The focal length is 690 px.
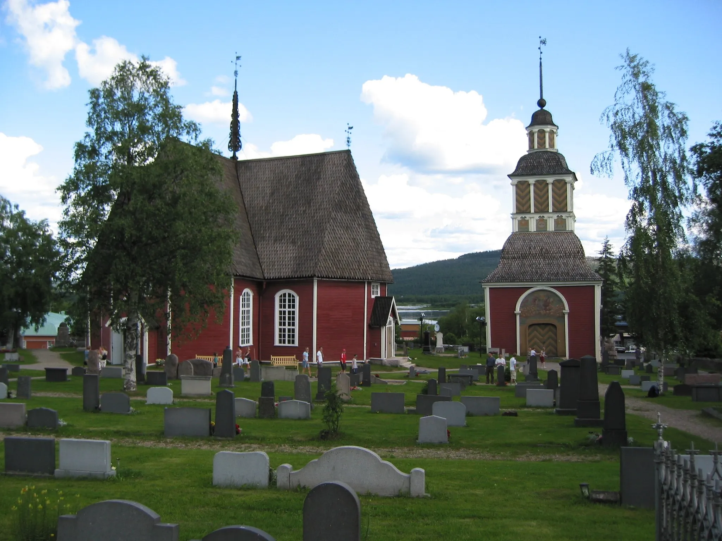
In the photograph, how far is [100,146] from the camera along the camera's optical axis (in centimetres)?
2359

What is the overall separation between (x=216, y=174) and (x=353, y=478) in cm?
1693

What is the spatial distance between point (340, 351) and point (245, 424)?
20.4 metres

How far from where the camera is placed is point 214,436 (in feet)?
50.0

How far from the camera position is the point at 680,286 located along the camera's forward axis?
23141 millimetres

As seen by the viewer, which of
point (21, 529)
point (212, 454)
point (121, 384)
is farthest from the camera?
point (121, 384)

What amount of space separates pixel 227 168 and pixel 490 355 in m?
18.8

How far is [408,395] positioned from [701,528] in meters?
19.2

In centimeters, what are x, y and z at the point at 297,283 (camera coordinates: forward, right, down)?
(3688, -342, 69)

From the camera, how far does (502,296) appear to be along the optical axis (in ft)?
152

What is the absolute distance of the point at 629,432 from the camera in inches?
630

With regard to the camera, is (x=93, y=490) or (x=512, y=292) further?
(x=512, y=292)

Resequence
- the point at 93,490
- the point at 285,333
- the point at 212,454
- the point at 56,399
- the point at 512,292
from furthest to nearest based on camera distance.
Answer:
the point at 512,292 > the point at 285,333 > the point at 56,399 > the point at 212,454 > the point at 93,490

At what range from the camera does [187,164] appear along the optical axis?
23.1 m

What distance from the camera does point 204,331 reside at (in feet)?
109

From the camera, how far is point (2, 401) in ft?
63.2

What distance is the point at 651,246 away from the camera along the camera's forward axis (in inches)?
902

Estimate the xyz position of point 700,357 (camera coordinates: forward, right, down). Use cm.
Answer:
(4638, 2297, 588)

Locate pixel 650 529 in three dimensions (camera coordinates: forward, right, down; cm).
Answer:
(866, 366, 328)

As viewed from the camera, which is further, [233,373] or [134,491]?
[233,373]

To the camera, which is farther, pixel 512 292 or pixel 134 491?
pixel 512 292

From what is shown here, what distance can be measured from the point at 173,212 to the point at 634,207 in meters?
15.4

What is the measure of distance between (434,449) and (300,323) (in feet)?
74.7
